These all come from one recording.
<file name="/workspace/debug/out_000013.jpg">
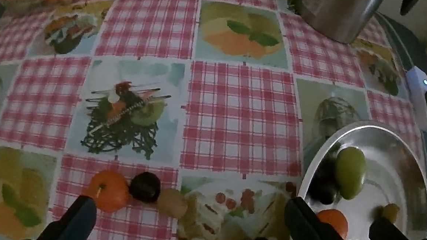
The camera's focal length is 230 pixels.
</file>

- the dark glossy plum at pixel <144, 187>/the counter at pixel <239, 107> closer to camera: the dark glossy plum
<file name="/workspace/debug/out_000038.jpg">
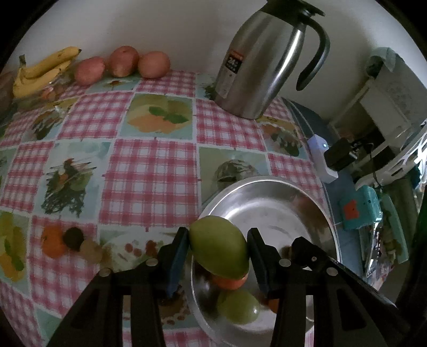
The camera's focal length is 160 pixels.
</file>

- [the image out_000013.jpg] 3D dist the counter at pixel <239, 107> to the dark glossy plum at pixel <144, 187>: 124mm
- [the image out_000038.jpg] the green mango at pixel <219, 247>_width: 37mm
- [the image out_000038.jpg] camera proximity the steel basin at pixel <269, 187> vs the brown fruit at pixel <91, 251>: the brown fruit
